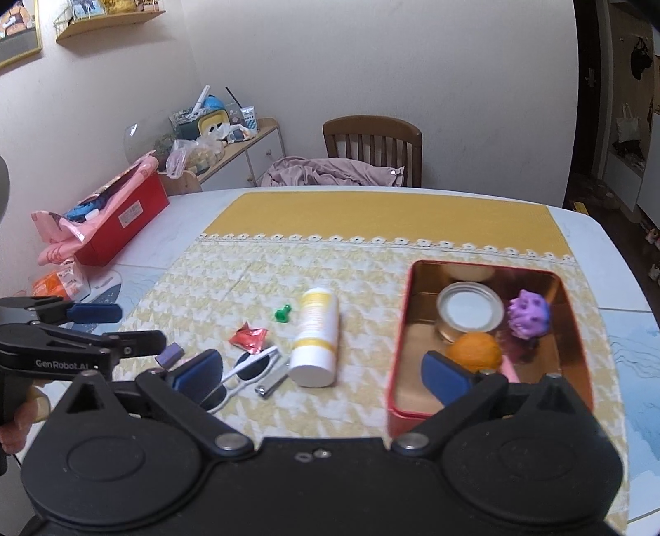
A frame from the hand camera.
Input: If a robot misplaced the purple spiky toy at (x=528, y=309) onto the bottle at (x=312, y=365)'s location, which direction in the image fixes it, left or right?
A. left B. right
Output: B
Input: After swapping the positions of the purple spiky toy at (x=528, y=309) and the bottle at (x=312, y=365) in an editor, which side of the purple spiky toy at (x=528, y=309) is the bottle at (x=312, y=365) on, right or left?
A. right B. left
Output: A
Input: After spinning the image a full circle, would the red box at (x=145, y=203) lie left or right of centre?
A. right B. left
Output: B
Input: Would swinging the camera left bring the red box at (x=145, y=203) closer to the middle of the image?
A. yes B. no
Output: A
